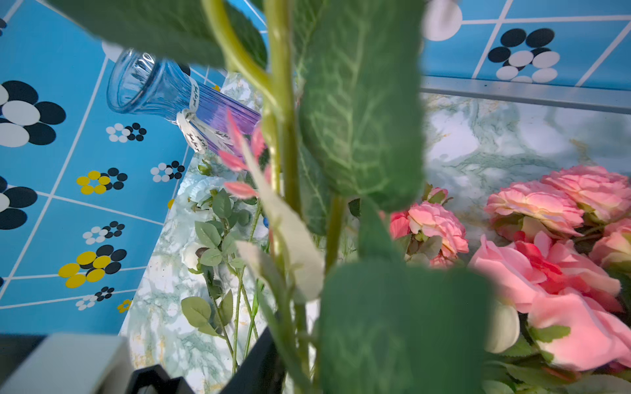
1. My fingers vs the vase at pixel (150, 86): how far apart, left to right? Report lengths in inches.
7.9 inches left
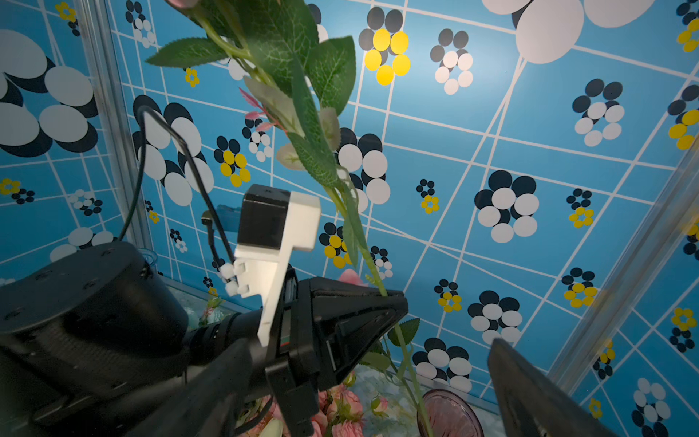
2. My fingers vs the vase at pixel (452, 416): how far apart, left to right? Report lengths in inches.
5.4 inches right
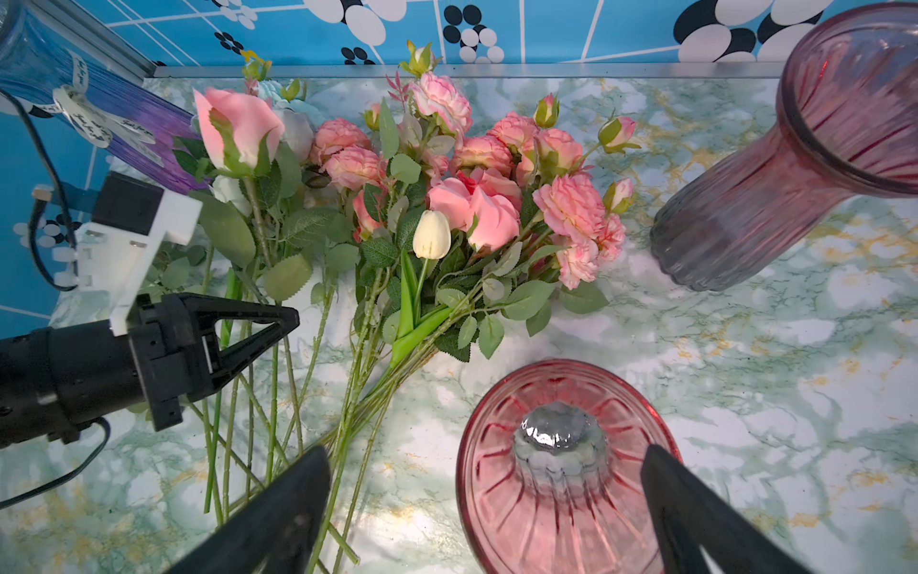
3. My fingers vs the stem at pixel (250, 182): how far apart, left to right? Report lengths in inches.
7.9 inches left
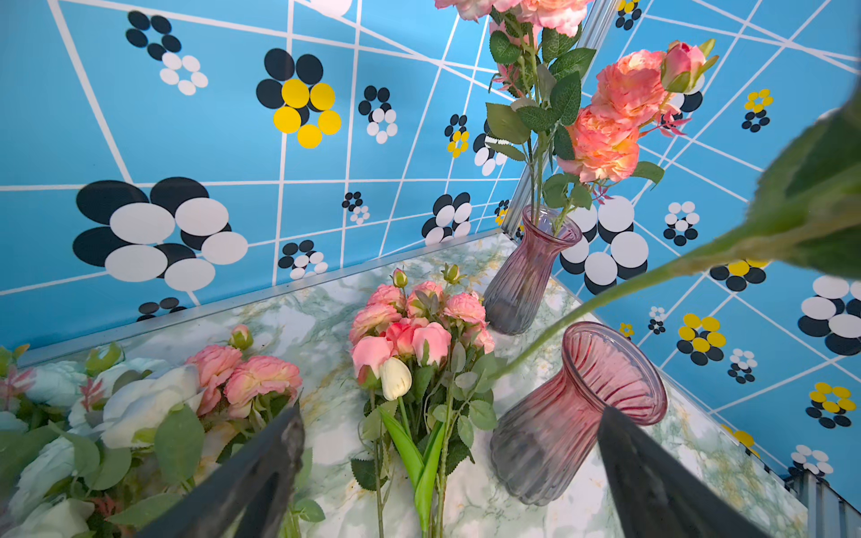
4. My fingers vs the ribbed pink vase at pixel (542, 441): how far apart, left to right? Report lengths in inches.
4.3 inches right
